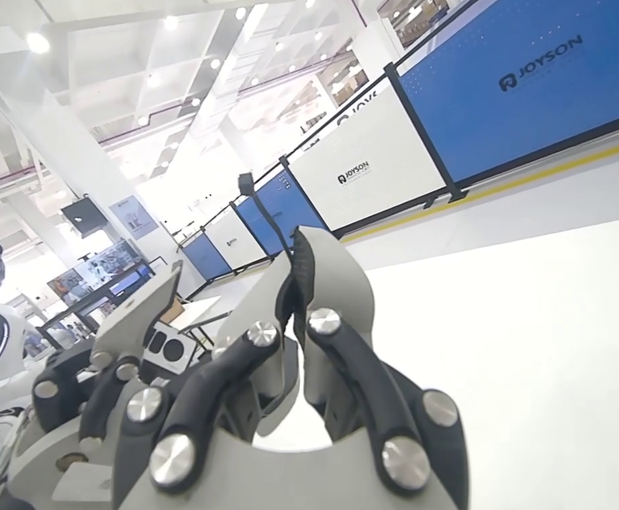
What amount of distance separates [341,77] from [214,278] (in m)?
4.589

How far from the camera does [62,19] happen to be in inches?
108.50

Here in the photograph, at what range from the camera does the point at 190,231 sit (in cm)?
493.7

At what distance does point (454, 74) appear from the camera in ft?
6.442

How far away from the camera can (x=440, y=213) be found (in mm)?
2346

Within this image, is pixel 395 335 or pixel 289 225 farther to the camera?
pixel 289 225

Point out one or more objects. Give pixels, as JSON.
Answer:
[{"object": "thin black zip tie", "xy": [264, 211]}]

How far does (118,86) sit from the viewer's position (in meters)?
3.999

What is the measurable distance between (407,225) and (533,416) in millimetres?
2446

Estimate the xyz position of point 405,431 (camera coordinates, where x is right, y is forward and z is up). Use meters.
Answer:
(0.020, 0.062, -0.036)

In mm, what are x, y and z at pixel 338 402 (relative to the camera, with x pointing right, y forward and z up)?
(8, 84, -41)

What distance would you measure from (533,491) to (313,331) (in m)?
0.228

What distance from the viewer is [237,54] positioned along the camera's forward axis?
4899mm

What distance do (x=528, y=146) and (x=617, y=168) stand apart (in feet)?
1.796

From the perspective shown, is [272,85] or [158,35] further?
[272,85]

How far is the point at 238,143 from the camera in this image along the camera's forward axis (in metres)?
5.653

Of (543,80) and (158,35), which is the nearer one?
(543,80)

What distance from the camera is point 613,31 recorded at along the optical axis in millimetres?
1475
